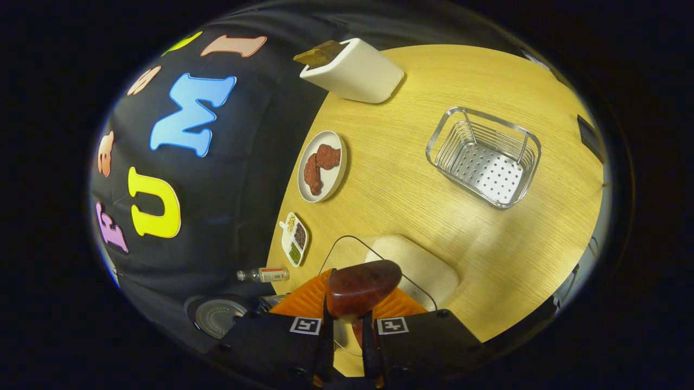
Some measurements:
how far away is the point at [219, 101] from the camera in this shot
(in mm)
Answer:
About 412 mm from the camera.
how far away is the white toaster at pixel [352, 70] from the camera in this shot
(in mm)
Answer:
About 224 mm from the camera.
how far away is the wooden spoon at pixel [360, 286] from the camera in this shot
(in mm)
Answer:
About 70 mm from the camera.
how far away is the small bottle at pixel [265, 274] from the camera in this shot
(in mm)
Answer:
About 513 mm from the camera.
